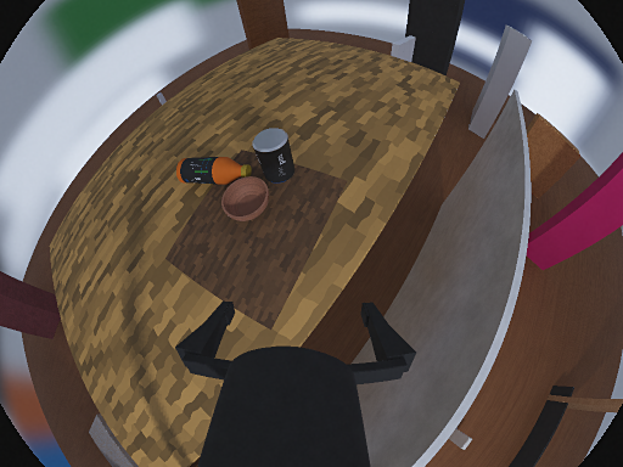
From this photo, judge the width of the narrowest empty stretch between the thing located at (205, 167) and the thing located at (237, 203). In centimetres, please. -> roughly 0.9 centimetres
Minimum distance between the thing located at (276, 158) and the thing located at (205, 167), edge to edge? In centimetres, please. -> roughly 2.6 centimetres
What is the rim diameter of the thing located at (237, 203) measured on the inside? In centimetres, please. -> roughly 9.5 centimetres
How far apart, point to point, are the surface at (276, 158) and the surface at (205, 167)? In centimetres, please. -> roughly 18.4 centimetres
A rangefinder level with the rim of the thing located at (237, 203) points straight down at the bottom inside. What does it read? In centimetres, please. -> roughly 3.6 centimetres
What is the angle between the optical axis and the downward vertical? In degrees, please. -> roughly 25 degrees
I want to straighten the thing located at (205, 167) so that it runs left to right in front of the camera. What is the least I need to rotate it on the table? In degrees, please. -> roughly 11 degrees
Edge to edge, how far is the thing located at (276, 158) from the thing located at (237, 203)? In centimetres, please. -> roughly 2.2 centimetres
